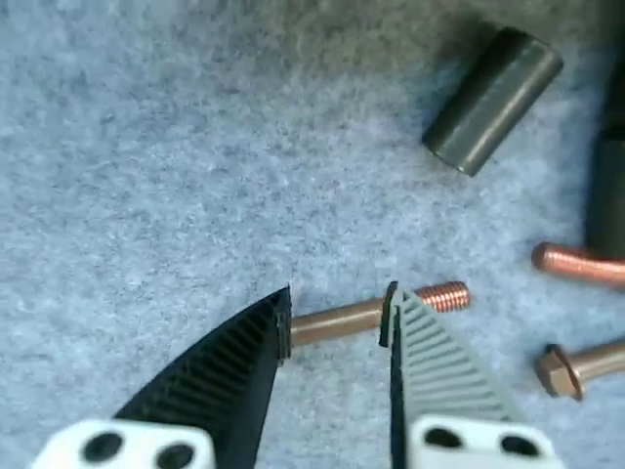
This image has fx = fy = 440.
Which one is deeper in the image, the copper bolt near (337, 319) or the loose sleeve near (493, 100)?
the copper bolt
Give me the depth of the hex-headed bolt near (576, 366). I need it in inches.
roughly 5.8 in
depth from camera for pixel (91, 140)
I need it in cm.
roughly 12.2 cm
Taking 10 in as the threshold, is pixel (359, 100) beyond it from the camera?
no
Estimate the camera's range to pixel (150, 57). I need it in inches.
roughly 4.4 in
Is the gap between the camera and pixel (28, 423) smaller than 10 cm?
no
